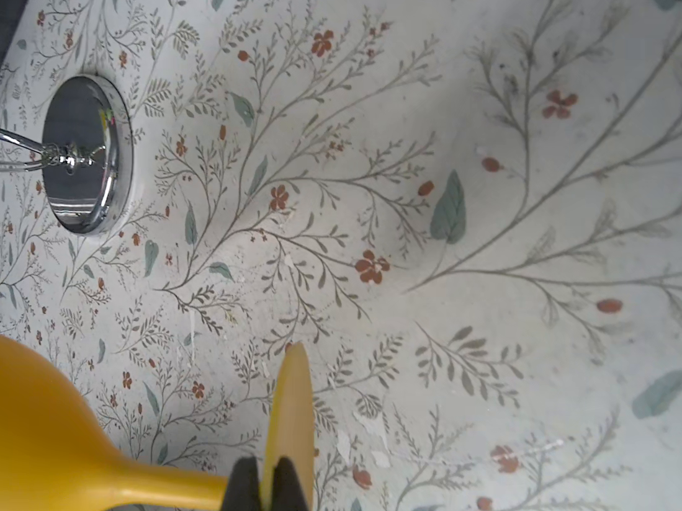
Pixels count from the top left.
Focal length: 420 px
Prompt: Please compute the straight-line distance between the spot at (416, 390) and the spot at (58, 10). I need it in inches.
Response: Around 19.3 inches.

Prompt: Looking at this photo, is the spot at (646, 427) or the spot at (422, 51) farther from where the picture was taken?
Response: The spot at (422, 51).

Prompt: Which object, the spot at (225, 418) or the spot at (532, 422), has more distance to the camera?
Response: The spot at (225, 418).

